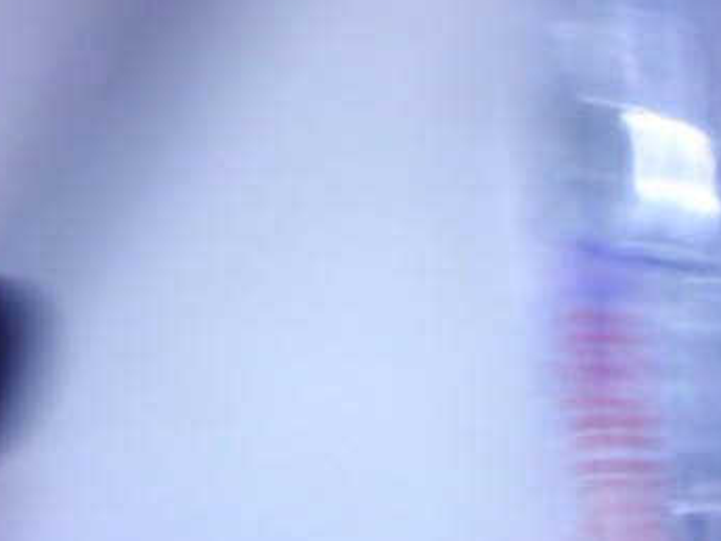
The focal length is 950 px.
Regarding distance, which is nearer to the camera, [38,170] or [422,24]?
[422,24]

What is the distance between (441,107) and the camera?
0.261 meters

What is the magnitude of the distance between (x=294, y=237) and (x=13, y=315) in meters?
0.100

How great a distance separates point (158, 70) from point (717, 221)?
0.182m

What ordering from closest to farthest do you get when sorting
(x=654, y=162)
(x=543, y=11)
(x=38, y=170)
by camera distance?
(x=654, y=162) → (x=543, y=11) → (x=38, y=170)

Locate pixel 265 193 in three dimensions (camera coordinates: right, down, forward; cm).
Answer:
(-2.8, -2.3, 28.0)

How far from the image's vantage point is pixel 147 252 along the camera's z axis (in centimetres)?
29.4

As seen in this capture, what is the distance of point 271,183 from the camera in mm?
280

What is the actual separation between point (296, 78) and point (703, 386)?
145mm

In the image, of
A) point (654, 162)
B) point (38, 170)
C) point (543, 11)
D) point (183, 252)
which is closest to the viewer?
point (654, 162)

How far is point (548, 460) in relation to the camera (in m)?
0.226

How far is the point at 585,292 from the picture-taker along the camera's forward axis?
231 mm

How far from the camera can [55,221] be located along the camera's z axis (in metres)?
0.314

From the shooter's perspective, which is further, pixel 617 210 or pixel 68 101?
pixel 68 101

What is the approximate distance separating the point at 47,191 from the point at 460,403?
16.4cm

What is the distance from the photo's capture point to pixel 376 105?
0.270m

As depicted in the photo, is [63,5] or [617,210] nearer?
[617,210]

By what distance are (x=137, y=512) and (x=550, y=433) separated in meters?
0.121

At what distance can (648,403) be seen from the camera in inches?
8.62

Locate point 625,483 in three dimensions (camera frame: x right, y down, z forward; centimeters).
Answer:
(6.0, 4.8, 21.7)

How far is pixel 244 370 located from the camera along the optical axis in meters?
0.268

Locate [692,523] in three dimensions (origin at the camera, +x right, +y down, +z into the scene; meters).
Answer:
(0.072, 0.055, 0.209)

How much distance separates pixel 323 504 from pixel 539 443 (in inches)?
2.33
